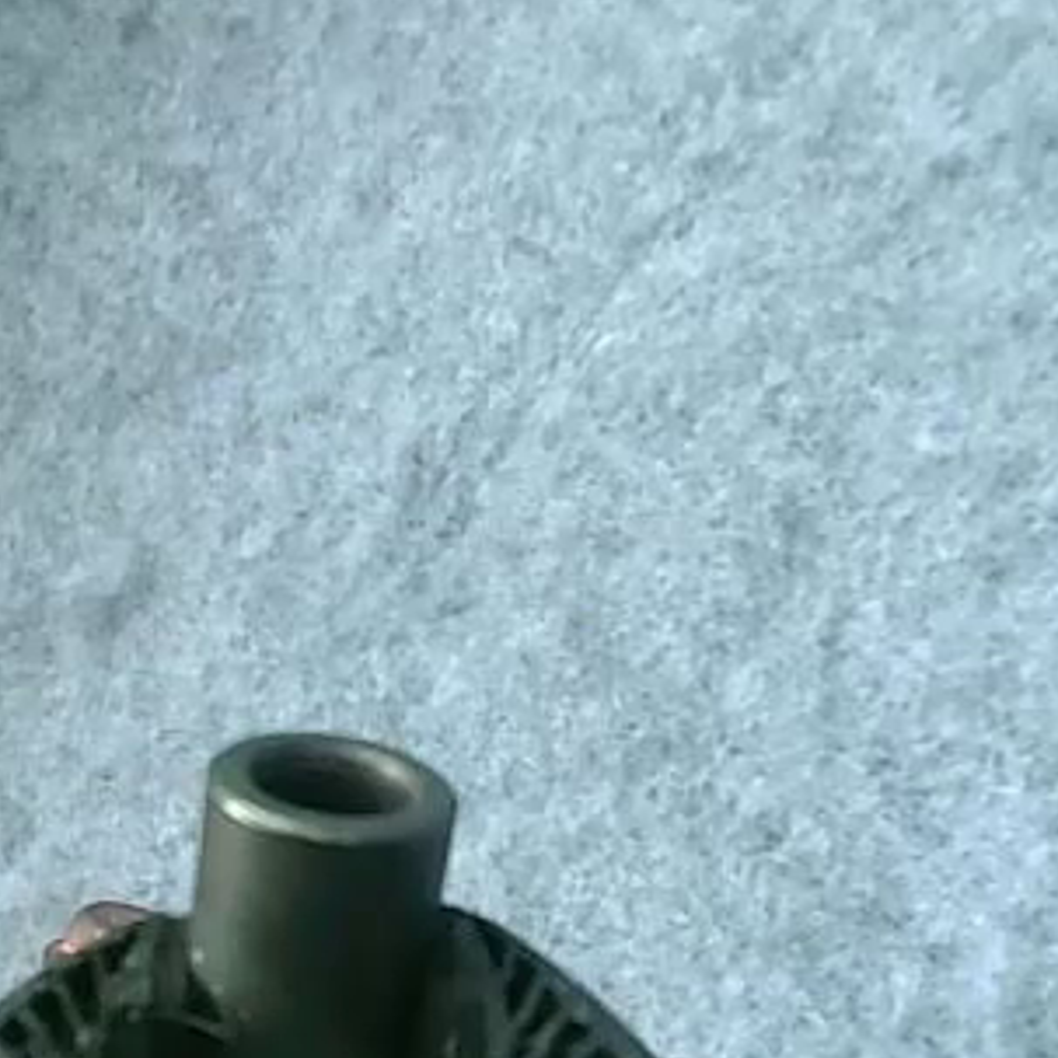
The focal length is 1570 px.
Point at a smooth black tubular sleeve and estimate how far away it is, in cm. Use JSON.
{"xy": [316, 930], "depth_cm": 11.2}
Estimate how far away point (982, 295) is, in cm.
18.5
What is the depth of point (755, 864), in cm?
19.0
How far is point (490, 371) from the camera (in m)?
0.216
